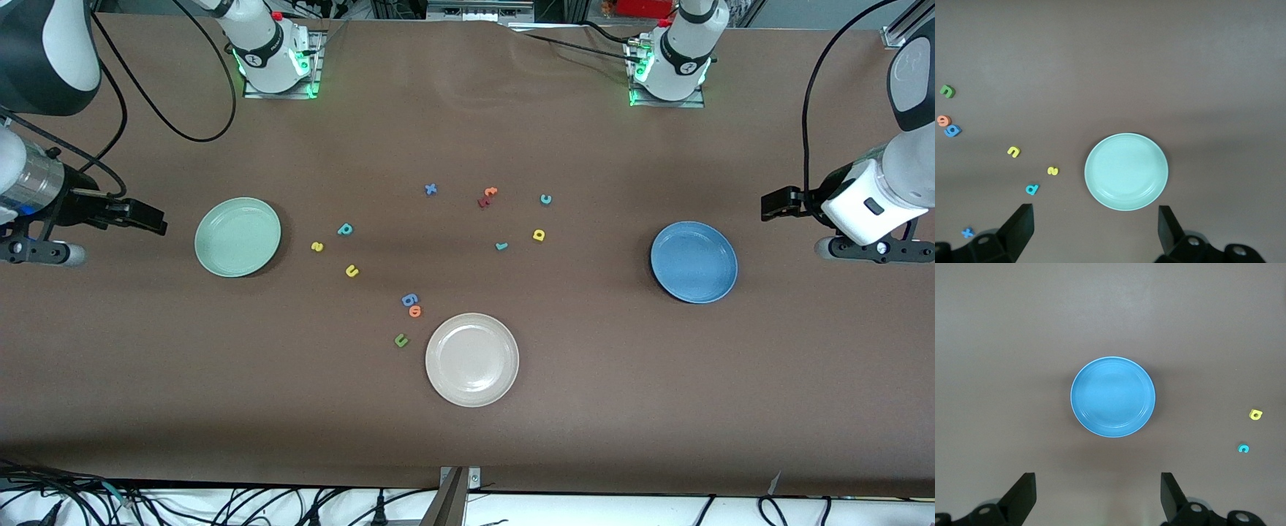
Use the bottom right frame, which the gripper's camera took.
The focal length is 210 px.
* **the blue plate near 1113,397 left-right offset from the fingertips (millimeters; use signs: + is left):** -11
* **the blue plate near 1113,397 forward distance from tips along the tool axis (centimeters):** 36
